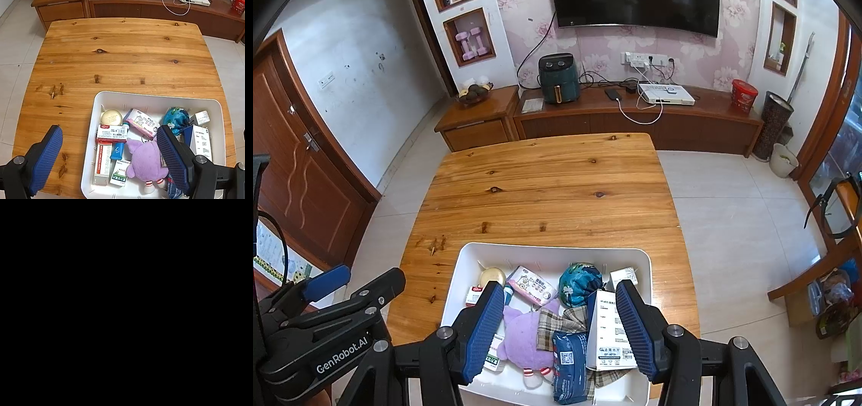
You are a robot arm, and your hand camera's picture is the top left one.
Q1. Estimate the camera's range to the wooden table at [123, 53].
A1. Roughly 485 millimetres.

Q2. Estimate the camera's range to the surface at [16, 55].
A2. Roughly 1210 millimetres.

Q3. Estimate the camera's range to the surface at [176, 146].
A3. Roughly 92 millimetres.

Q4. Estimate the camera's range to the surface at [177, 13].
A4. Roughly 1210 millimetres.

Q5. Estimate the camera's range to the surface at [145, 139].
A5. Roughly 364 millimetres.

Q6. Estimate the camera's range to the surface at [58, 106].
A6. Roughly 389 millimetres.

